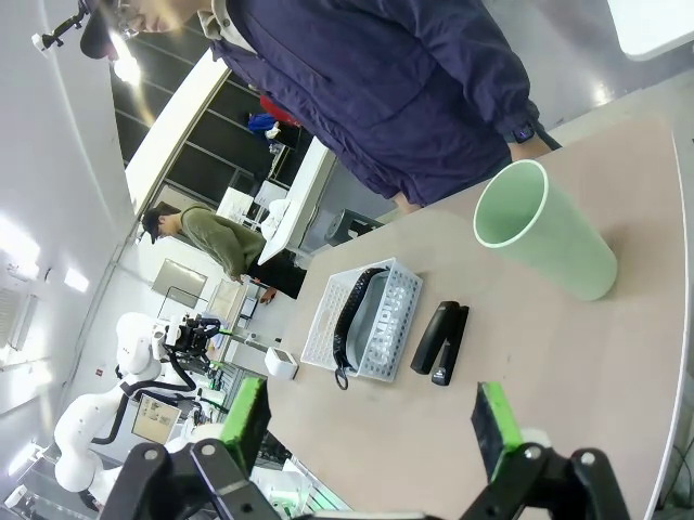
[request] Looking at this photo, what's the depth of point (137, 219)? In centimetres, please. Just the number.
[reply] 593.6
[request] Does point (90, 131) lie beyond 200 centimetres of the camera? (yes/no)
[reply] yes
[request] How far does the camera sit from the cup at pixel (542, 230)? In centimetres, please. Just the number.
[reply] 29.2
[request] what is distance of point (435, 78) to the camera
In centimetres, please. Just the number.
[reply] 60.2
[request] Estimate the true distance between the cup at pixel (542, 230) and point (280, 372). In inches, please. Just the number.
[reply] 35.6
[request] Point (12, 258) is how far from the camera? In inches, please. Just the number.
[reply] 84.7
